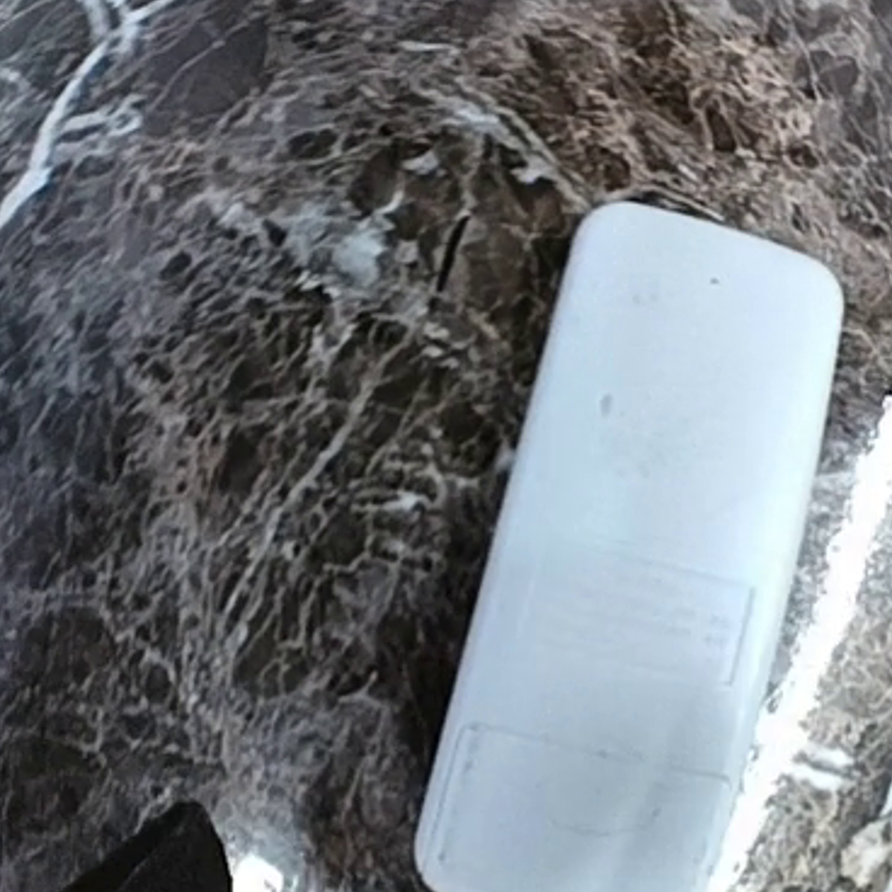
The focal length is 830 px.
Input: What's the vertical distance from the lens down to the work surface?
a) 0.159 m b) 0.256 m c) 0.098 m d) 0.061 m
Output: a)
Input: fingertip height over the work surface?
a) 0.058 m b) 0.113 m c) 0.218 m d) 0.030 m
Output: a)
